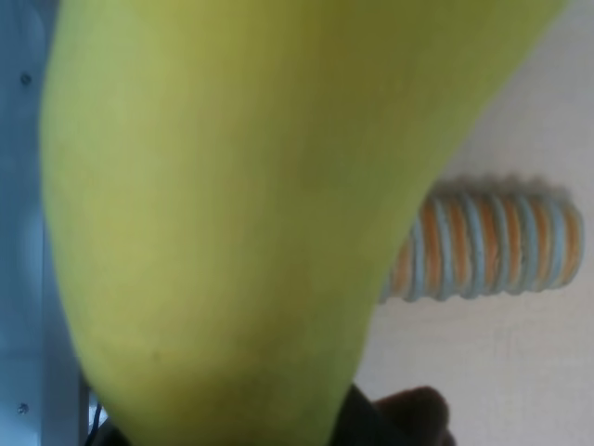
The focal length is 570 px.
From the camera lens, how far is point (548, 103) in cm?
34.8

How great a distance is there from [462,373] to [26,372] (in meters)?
0.328

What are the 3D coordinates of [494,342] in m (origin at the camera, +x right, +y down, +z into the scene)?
(0.114, 0.064, 0.341)

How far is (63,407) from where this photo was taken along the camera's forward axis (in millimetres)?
452

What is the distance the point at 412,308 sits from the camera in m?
0.343

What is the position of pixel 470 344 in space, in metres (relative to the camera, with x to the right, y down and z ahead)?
(0.100, 0.065, 0.340)

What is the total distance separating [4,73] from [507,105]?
1.106ft

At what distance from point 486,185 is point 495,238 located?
4.1cm

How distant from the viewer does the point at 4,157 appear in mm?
405

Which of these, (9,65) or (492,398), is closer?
(492,398)

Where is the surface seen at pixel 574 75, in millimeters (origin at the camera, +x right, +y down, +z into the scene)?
(164, -96, 348)

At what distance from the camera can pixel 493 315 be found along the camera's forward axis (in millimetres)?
340

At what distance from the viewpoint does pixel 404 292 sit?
1.068ft

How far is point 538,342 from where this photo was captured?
342 mm

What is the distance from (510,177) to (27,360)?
37.9cm

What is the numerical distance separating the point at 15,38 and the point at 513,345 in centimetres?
38.3

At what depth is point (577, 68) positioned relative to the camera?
348 millimetres

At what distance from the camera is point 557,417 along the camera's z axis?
345 millimetres

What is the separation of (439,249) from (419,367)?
7.4 cm

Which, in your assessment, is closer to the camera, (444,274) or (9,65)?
(444,274)
